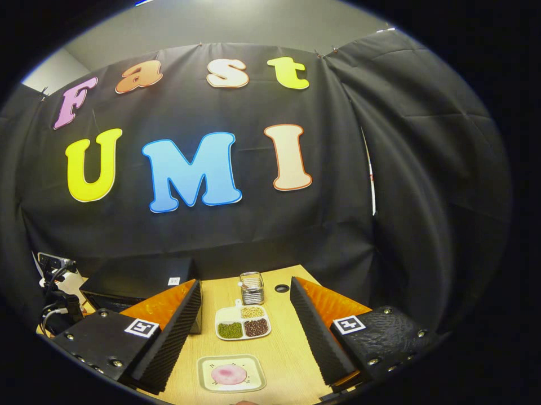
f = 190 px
| nearer the camera, point [212, 170] or point [278, 204] | point [212, 170] |
| point [151, 202] range from camera | 53.5 centimeters |
| point [217, 232] depth (from camera) | 62.9 centimeters |
| camera depth of point [129, 259] | 51.5 centimeters |
